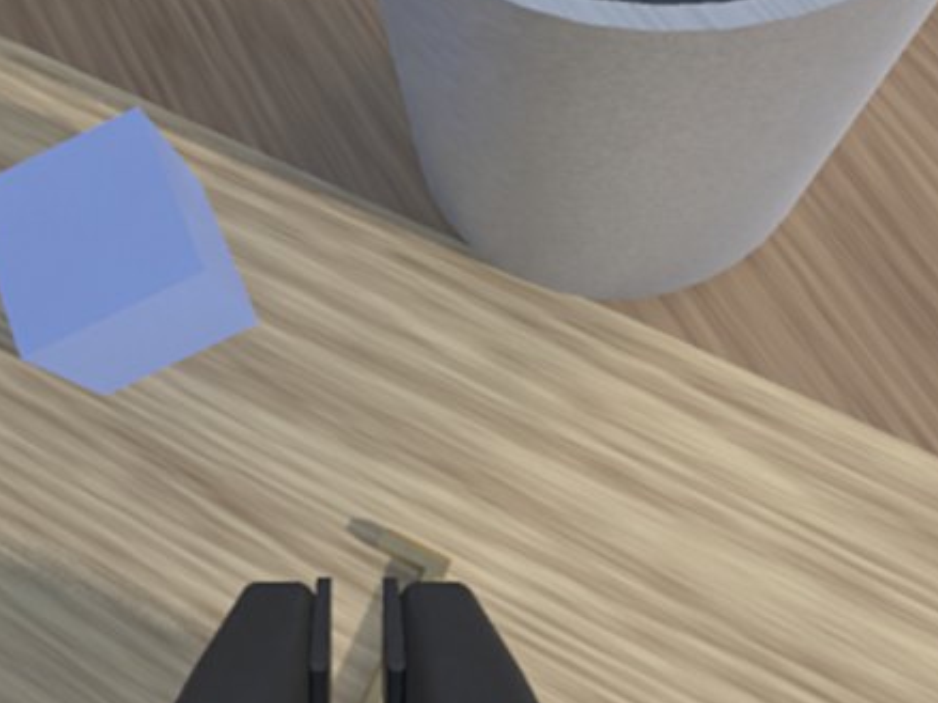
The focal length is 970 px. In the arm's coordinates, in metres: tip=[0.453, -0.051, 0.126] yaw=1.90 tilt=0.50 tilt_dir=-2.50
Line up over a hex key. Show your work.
Hex key: pixel (426, 569)
Going straight down, the gripper lands at: (445, 605)
Offset right in the picture ≈ -0.003 m
Offset up in the picture ≈ 0.006 m
Picture right, in the arm's axes = (cos(yaw), sin(yaw)) = (cos(1.90), sin(1.90)) = (-0.323, 0.946)
Picture up, in the arm's axes = (-sin(yaw), cos(yaw)) = (-0.946, -0.323)
Move = offset right × picture right + offset up × picture up = -0.003 × (-0.323, 0.946) + 0.006 × (-0.946, -0.323) = (-0.005, -0.005) m
Goal = tip + move = (0.453, -0.051) + (-0.005, -0.005) = (0.448, -0.056) m
Length of the move = √((-0.005)² + (-0.005)²) = 0.007 m
Already lined up (within 0.02 m)? 0.007 < 0.02, so yes
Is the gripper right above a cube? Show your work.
Cube: pixel (110, 257)
Going straight down, the gripper lands at: (445, 605)
Offset right in the picture ≈ -0.056 m
Offset up in the picture ≈ 0.059 m
Picture right, in the arm's axes = (cos(yaw), sin(yaw)) = (cos(1.90), sin(1.90)) = (-0.323, 0.946)
Picture up, in the arm's axes = (-sin(yaw), cos(yaw)) = (-0.946, -0.323)
Move = offset right × picture right + offset up × picture up = -0.056 × (-0.323, 0.946) + 0.059 × (-0.946, -0.323) = (-0.038, -0.072) m
Goal = tip + move = (0.453, -0.051) + (-0.038, -0.072) = (0.415, -0.123) m
Length of the move = √((-0.038)² + (-0.072)²) = 0.081 m
Lined up (within 0.02 m)? 0.081 ≥ 0.02, so no
